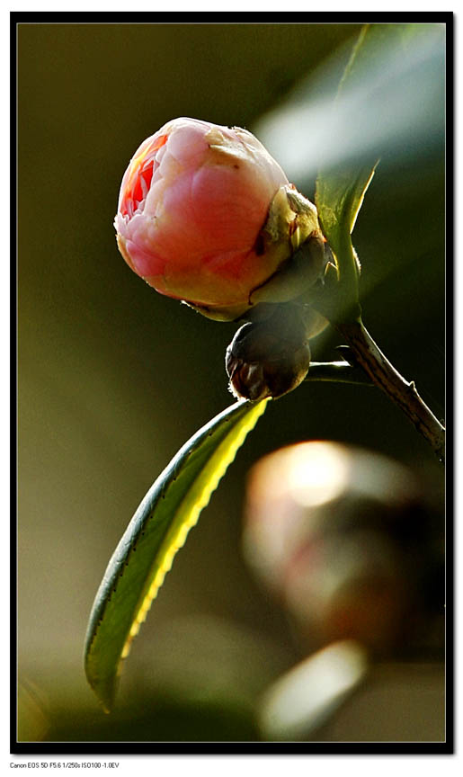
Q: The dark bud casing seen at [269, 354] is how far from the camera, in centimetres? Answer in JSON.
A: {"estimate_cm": 21.6}
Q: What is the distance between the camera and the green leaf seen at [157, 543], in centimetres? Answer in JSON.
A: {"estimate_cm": 25.1}
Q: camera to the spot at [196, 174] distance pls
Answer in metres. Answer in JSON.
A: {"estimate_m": 0.202}
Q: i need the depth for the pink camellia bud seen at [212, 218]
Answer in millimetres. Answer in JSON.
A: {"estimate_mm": 202}
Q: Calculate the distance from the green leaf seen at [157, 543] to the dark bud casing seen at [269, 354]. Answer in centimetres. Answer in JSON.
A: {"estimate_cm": 5.6}
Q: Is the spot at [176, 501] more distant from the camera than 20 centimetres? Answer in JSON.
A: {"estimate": true}
